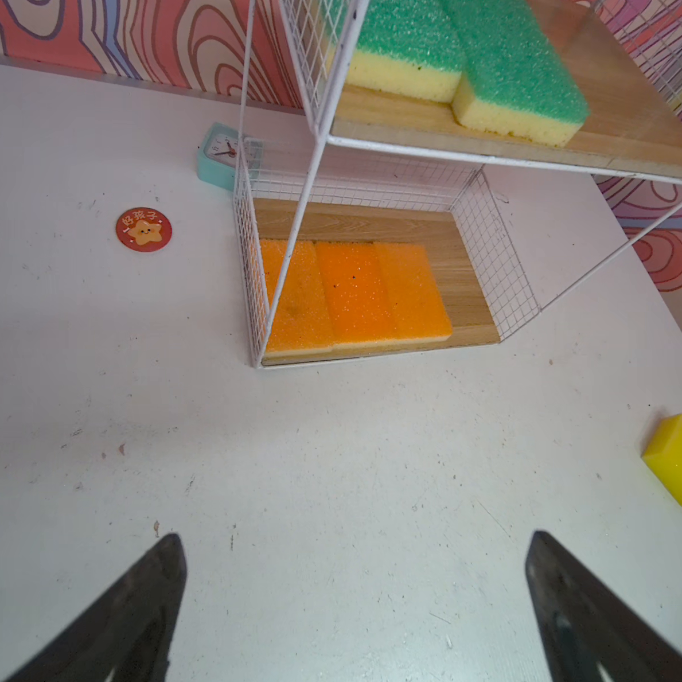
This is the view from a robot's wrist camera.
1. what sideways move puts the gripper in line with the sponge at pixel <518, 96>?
That's 8.1 centimeters right.
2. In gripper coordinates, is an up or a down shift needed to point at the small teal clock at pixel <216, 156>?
Shift up.
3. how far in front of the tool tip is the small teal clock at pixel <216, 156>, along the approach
It's 40.5 centimeters.
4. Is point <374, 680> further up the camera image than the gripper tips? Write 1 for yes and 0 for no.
0.
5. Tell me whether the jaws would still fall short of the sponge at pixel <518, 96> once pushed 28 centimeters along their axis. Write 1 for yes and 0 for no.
0
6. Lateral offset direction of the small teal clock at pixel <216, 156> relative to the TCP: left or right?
Confirmed: left.
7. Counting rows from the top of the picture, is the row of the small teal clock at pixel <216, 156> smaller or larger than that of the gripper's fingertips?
The row number is smaller for the small teal clock at pixel <216, 156>.
